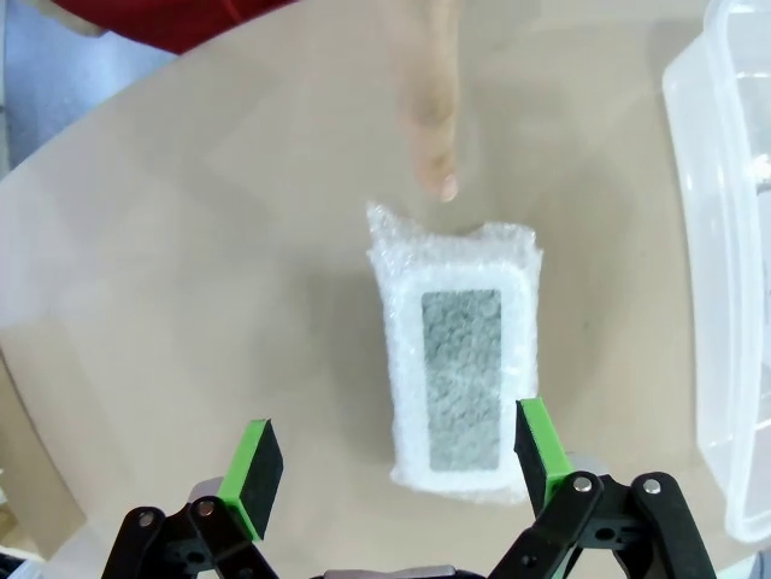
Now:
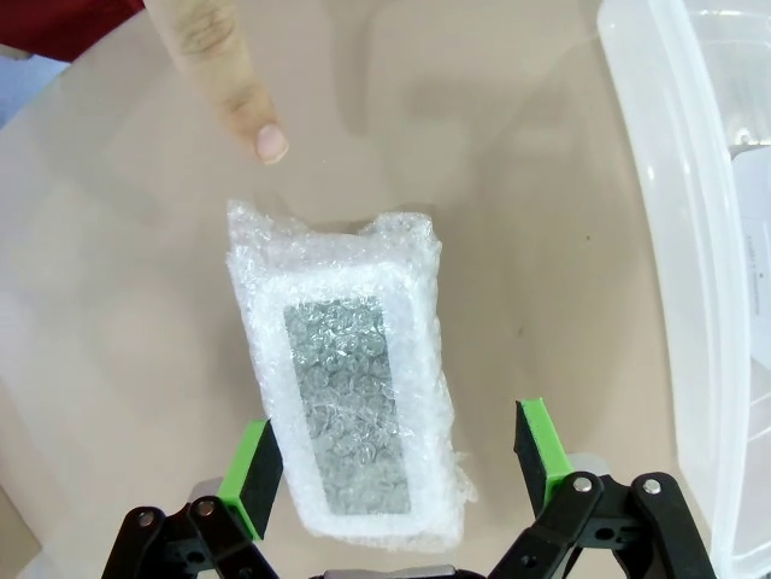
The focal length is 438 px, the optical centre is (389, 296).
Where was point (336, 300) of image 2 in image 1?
[467, 292]
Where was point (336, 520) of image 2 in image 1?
[437, 476]
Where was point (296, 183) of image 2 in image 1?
[416, 191]
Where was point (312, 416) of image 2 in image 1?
[435, 384]
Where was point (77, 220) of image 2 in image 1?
[190, 204]
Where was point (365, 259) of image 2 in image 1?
[492, 261]
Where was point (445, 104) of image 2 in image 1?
[541, 137]
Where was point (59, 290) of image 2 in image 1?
[162, 268]
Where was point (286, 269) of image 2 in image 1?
[427, 264]
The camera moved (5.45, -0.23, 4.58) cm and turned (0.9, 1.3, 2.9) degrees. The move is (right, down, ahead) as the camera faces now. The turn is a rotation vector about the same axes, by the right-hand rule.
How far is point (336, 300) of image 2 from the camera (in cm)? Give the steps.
Same point in image 1: (467, 292)
Lens distortion: small
Without the rotation = (467, 292) rotated by (-0.9, -1.3, -2.9) degrees = (457, 295)
Disparity in x = 457 - 336 = 121 px
Pixels from centre = 457 - 389 = 68 px
Depth = (focal length * move right - pixels from centre * move ahead) / disparity = (438 * 5.45 - 68 * 4.58) / 121 = (2387.1 - 311.44) / 121 = 2075.66 / 121 = 17.2 cm
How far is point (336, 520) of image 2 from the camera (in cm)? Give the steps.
Same point in image 1: (437, 476)
Lens distortion: too large to triangulate
Depth ~ 19.8 cm
